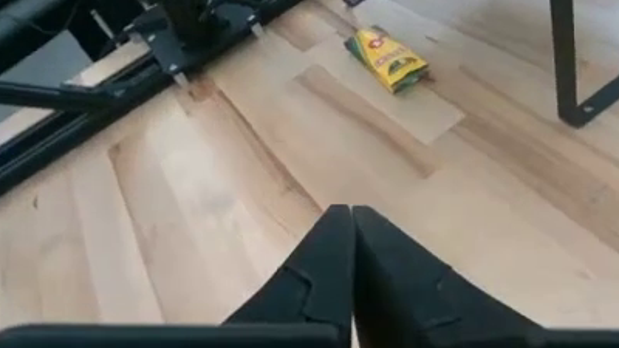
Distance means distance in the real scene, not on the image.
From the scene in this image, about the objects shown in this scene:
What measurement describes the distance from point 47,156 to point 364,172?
0.383 metres

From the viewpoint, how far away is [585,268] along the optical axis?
28.1 cm

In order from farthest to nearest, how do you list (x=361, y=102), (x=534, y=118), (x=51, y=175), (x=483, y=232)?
(x=51, y=175), (x=361, y=102), (x=534, y=118), (x=483, y=232)

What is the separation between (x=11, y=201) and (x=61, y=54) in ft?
1.182

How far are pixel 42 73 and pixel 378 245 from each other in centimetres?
83.9

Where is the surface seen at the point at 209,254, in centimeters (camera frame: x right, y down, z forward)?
(-7.7, 6.1, 39.0)

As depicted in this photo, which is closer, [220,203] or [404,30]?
[220,203]

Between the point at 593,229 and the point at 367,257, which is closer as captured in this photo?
the point at 367,257

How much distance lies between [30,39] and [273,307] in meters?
0.886

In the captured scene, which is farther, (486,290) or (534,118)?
(534,118)

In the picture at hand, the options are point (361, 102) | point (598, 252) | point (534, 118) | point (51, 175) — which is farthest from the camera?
point (51, 175)

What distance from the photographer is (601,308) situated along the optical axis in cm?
26.5

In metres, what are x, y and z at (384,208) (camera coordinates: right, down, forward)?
(0.053, 0.024, 0.358)

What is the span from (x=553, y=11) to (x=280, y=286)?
28.4 cm

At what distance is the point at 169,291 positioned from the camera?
0.380m

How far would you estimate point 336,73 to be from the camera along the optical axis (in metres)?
0.485

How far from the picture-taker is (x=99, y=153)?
545mm

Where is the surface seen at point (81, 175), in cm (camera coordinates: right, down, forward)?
(-24.1, 0.1, 53.0)

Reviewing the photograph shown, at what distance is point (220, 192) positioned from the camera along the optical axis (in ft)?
1.418

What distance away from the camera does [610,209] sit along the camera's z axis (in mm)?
297

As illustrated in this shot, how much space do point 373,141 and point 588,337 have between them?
14.74 inches

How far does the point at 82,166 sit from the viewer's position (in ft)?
1.771

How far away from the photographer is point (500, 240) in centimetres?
31.0
